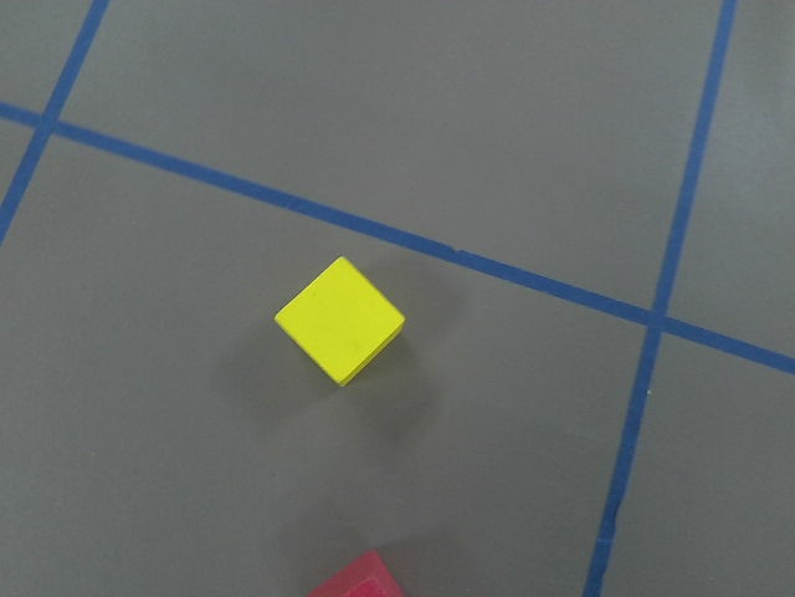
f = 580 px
Width-wise, the yellow block at (340, 320) comes in at 5.0 cm.
In this image, the depth of the yellow block at (340, 320) is roughly 30.3 cm.
